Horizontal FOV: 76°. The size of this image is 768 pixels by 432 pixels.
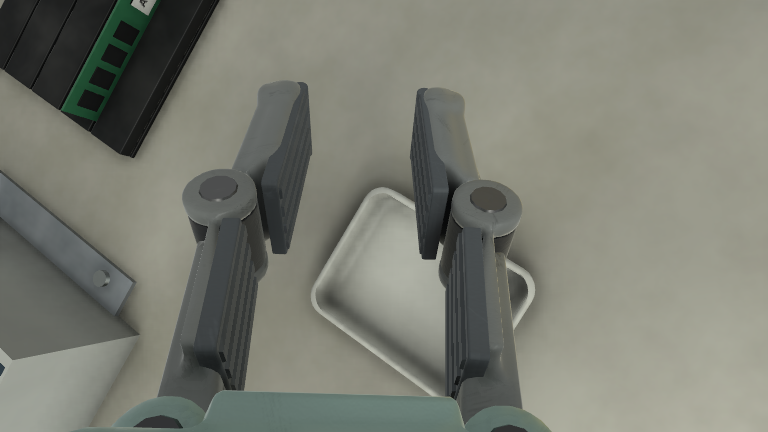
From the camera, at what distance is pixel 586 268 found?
0.732 ft

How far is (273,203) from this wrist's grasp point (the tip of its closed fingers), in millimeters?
35

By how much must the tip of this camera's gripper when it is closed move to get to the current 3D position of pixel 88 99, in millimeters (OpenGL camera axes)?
(-167, 50, -152)

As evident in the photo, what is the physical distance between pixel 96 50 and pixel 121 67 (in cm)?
2.0

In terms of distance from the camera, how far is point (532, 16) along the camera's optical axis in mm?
239

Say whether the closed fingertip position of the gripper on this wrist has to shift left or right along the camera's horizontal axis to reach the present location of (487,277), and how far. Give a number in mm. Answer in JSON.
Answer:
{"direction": "right", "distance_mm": 26}

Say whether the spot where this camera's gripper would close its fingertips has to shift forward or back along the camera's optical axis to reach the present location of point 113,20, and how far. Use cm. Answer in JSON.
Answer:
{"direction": "forward", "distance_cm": 14.1}

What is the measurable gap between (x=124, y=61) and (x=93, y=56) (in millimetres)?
20

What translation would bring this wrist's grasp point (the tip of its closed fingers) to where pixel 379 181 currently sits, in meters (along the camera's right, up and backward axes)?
(0.004, 0.000, -0.120)

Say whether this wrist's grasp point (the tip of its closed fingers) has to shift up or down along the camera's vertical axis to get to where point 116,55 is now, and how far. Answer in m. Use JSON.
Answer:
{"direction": "up", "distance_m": 0.076}

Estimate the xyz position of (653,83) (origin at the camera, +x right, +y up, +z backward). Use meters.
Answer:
(0.122, 0.060, -0.221)

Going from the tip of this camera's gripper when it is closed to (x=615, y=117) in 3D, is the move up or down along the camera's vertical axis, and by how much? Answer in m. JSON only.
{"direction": "up", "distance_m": 0.027}

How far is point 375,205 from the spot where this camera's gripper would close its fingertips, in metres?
0.112

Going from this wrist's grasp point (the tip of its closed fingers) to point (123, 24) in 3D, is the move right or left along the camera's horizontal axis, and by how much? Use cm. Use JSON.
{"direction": "left", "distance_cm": 14.3}

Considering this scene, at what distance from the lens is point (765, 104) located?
0.208 meters

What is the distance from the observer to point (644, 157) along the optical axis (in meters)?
0.220

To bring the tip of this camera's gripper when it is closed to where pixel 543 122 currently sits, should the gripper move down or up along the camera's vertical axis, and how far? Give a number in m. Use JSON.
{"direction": "up", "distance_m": 0.027}

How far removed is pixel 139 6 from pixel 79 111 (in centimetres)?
7.1

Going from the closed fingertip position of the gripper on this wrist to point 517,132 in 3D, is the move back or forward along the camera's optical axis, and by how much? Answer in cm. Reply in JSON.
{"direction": "forward", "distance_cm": 10.2}

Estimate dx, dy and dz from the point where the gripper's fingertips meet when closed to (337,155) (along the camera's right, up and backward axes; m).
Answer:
(-0.018, 0.014, -0.128)
